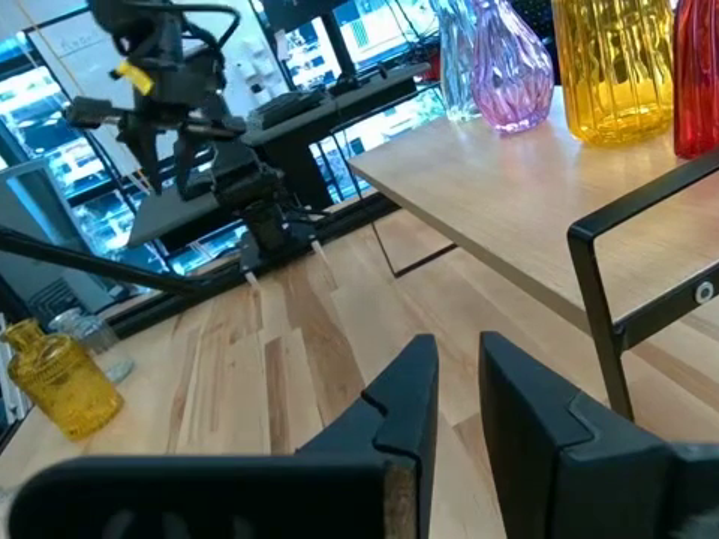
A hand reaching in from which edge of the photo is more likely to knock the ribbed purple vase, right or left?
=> right
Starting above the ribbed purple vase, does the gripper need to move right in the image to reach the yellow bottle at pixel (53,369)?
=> no
